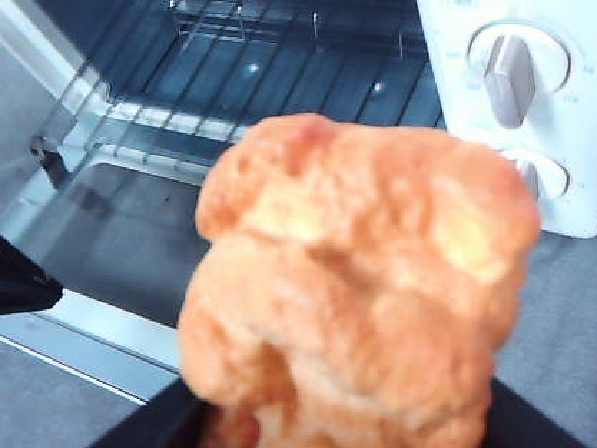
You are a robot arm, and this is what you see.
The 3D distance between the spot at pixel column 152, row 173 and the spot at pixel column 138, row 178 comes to 0.012 metres.
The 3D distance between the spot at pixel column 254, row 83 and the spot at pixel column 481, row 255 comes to 0.391 metres.
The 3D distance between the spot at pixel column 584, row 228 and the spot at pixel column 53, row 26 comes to 0.335 metres.
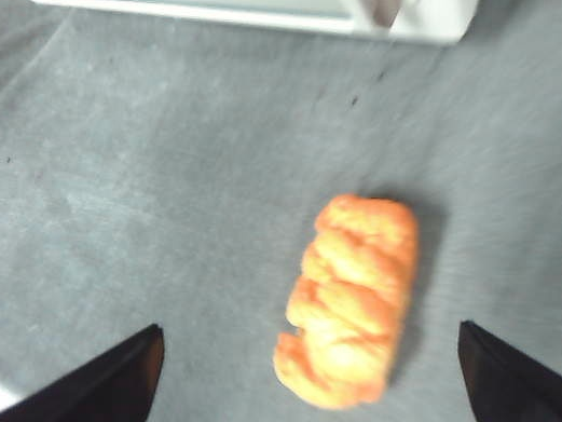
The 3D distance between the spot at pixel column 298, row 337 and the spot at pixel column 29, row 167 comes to 0.287 metres.
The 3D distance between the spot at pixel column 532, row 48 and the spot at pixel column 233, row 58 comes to 0.197 metres.
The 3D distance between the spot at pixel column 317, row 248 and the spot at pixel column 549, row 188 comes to 0.124 metres.
